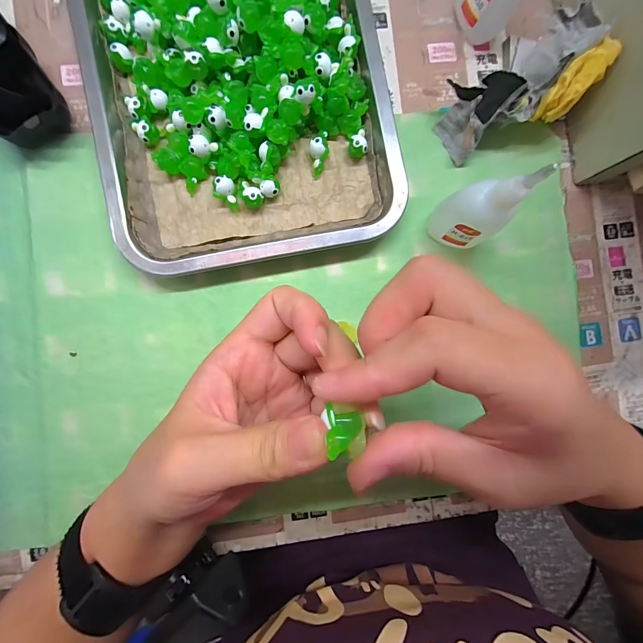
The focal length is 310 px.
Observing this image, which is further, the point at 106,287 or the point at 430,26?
the point at 430,26

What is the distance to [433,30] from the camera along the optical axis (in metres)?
0.252

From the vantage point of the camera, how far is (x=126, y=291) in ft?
0.753

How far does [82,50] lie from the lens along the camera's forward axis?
0.689 ft

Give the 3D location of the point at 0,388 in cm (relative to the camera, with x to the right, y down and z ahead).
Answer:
(-23.3, 4.9, 22.2)

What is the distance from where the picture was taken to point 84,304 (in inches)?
8.89

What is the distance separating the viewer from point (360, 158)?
242mm

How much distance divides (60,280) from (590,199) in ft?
1.402

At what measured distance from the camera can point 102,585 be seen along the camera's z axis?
0.152 metres

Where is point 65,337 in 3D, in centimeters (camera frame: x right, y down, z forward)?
(-18.8, 1.2, 22.5)

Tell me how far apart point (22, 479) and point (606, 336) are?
0.469m

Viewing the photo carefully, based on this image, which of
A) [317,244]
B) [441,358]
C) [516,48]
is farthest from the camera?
[516,48]

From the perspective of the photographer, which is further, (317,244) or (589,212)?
(589,212)

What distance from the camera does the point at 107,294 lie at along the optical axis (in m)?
0.228

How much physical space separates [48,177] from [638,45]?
420 millimetres

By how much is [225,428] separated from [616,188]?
351mm

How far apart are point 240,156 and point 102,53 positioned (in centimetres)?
12.3

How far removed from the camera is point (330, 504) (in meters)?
0.237

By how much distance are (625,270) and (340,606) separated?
0.330 metres

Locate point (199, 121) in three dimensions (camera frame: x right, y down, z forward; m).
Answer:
(-0.086, -0.140, 0.214)

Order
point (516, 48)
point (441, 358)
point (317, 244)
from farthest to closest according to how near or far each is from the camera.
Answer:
point (516, 48)
point (317, 244)
point (441, 358)

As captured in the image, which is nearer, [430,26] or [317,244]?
[317,244]

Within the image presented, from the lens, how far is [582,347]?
254 mm
